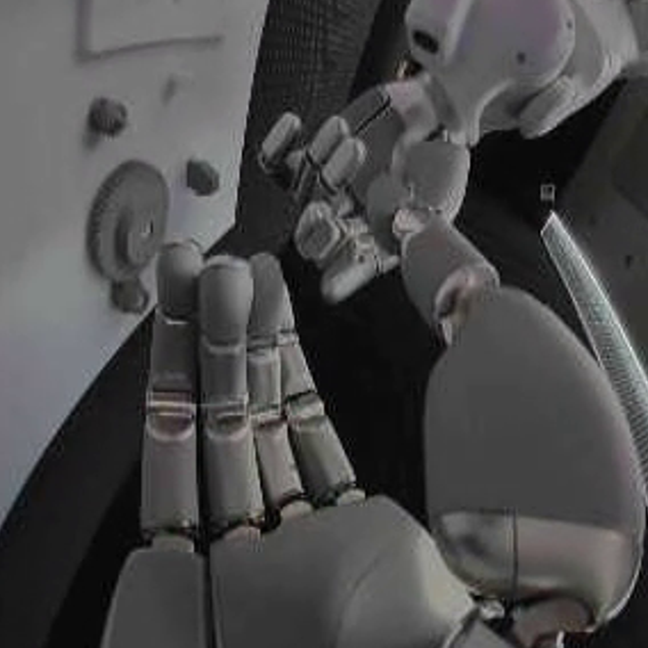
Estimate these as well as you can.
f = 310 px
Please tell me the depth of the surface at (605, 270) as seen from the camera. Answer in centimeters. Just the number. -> 145.5
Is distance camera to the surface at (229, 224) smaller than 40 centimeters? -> yes
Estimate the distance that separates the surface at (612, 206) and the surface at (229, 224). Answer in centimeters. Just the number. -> 234.5
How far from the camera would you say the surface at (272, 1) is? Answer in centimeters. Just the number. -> 20.6
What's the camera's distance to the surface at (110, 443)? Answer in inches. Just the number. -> 9.2
